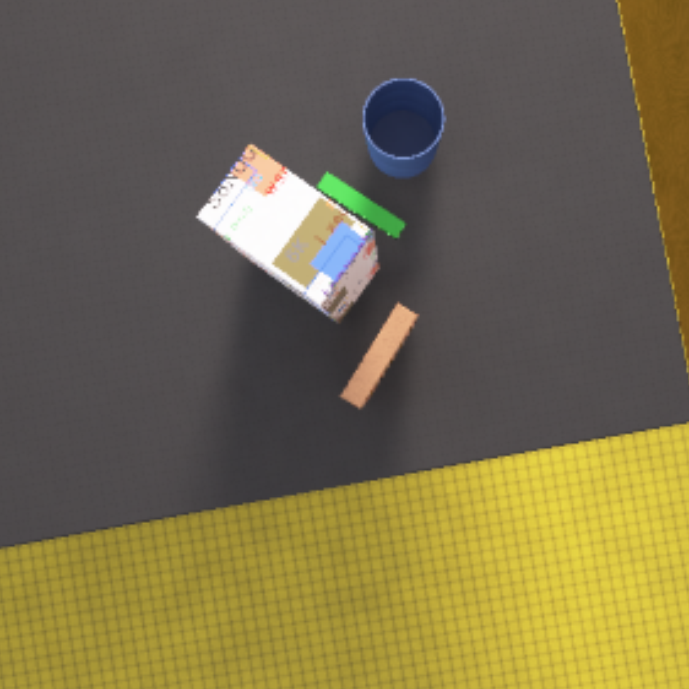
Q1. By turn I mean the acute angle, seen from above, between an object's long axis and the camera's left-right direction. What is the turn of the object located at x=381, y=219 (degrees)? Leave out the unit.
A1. 33

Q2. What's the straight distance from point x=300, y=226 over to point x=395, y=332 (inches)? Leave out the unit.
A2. 3.9

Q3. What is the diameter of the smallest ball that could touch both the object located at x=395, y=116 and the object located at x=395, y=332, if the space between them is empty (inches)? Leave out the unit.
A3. 3.9

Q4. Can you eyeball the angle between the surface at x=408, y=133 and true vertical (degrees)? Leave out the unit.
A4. 90

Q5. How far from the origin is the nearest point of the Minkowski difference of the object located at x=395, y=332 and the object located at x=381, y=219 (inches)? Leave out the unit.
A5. 2.2

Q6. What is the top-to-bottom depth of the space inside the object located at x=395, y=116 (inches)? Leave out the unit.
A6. 2.6

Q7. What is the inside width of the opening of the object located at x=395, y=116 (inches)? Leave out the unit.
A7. 2.1

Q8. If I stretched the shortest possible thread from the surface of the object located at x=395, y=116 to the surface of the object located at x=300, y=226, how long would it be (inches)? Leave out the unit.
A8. 2.3

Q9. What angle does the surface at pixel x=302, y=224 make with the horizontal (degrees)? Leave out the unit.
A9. 0

